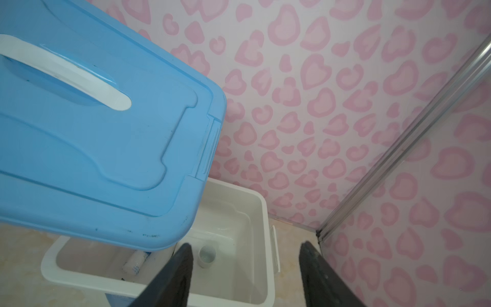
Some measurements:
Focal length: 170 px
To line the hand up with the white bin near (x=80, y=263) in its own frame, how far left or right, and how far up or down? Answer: To line the gripper up with the white bin near (x=80, y=263) in its own frame, it should move 25.4 cm to the left and 17.8 cm down.
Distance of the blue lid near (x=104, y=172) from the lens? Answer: Depth: 15.8 cm.
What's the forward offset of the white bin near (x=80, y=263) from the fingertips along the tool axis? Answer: 10.8 cm in the pointing direction.
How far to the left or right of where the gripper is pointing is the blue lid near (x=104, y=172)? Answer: Maybe 12.6 cm to the left.
